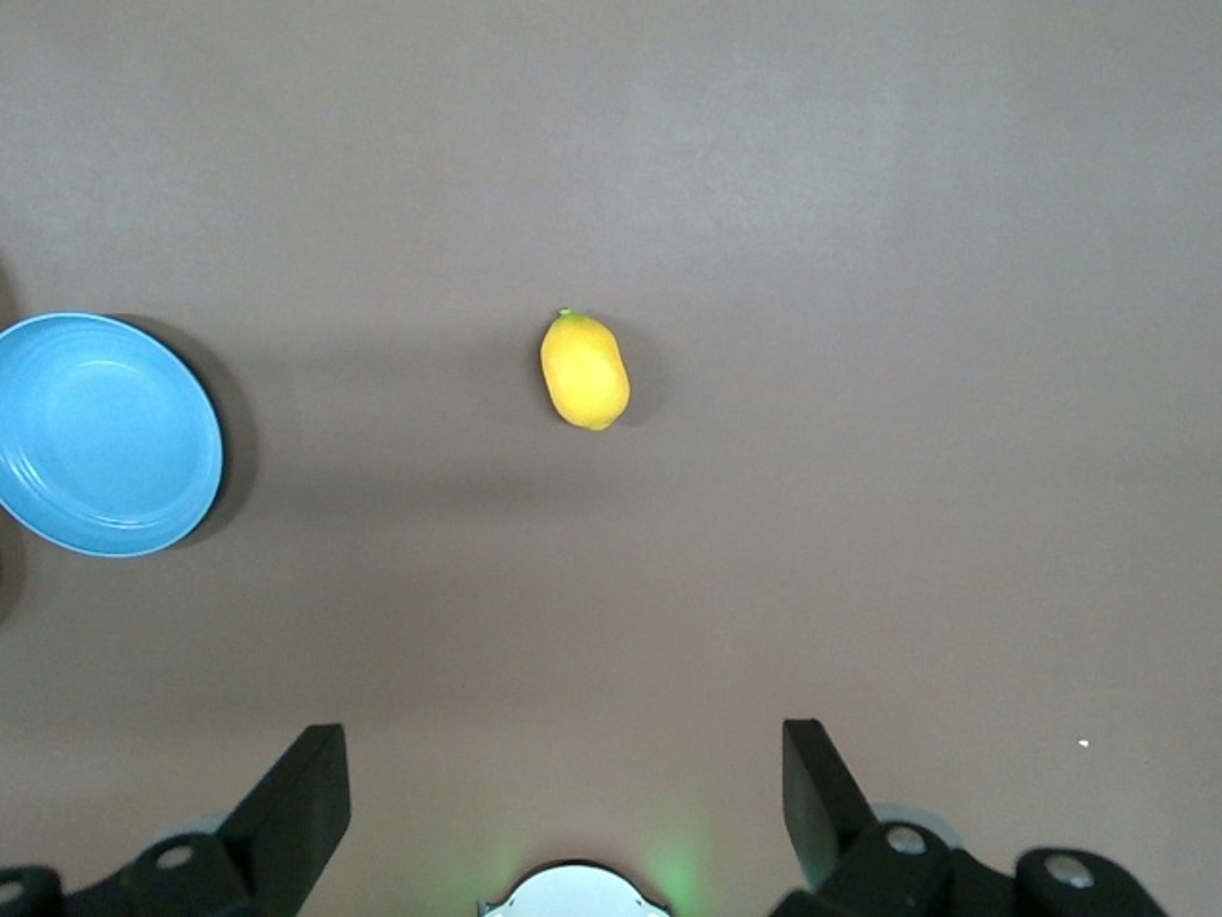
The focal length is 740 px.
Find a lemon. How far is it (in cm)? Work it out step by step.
Position in the image: (583, 367)
Edges: (565, 308), (601, 428)
Apparent span = sqrt((601 - 565)**2 + (428 - 308)**2) = 125 px
Real span ~ 9.5 cm
Distance from the camera = focal length * real span / apparent span = 740 * 9.5 / 125 = 56.2 cm
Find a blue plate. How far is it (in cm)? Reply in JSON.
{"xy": [107, 434], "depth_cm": 59.0}
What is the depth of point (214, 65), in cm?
52.8
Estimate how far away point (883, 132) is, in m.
0.54
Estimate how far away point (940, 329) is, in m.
0.58
